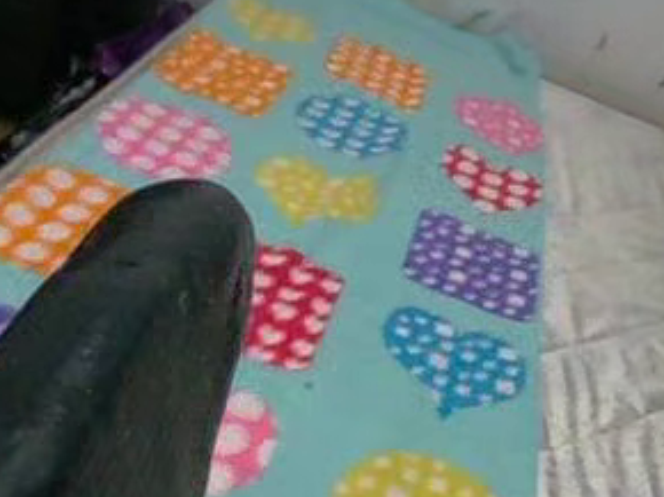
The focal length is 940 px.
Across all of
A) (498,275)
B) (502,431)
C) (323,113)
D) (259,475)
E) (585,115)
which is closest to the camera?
(259,475)

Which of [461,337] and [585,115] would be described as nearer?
[461,337]

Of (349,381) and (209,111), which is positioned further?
(209,111)

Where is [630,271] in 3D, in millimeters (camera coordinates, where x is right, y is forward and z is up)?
(321, 968, -26)

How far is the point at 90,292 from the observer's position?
0.078 m

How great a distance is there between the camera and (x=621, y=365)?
828 millimetres

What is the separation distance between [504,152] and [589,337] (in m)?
0.316

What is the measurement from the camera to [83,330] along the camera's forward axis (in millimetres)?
73

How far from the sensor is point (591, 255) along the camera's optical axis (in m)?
0.971

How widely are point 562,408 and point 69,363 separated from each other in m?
0.726

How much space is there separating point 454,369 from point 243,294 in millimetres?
665

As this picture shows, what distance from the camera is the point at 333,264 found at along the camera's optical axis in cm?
81.5

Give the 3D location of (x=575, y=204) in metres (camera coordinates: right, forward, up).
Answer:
(0.284, 1.053, 0.049)

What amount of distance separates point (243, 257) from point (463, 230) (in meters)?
0.841

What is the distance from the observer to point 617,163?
118.8cm

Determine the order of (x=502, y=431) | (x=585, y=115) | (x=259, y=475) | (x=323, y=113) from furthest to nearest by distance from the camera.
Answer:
(x=585, y=115), (x=323, y=113), (x=502, y=431), (x=259, y=475)

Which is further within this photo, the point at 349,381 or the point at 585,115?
the point at 585,115

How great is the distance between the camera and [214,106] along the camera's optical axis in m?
0.956

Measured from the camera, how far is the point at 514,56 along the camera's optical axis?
4.334ft

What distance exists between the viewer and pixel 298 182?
90.0 centimetres

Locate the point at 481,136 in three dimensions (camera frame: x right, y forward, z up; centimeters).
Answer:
(18.1, 110.2, 13.4)

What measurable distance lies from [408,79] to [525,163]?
0.188m
